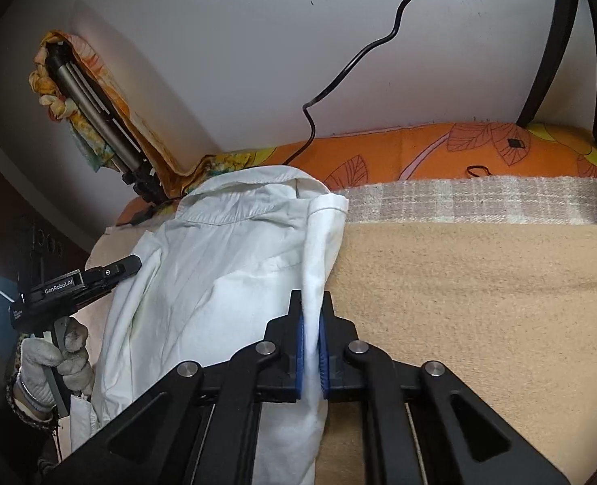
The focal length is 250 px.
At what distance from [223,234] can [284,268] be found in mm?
70

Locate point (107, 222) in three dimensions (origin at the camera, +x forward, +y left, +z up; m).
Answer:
(0.753, 0.748, 0.070)

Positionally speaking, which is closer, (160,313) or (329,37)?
(329,37)

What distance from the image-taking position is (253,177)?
0.659 feet

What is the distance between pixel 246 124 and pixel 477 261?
24.6cm

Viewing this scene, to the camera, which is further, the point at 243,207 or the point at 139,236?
the point at 139,236

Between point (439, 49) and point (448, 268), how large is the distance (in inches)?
6.09

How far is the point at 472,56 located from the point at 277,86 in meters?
0.17

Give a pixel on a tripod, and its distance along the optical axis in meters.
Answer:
(109, 129), 0.221 meters

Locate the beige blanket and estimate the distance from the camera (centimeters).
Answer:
[486, 283], 9.2 centimeters

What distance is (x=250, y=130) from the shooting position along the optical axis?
0.25 m

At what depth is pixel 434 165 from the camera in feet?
0.50

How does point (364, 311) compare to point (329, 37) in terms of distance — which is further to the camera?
point (329, 37)

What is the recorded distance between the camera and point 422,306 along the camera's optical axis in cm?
10.3

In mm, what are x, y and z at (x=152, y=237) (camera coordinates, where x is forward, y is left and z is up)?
(239, 162, 5)

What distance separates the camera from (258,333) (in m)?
0.13

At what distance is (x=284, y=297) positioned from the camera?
0.13 m

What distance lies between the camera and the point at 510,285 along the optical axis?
8.4 cm

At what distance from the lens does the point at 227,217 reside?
0.20 meters

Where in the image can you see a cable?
(344, 72)
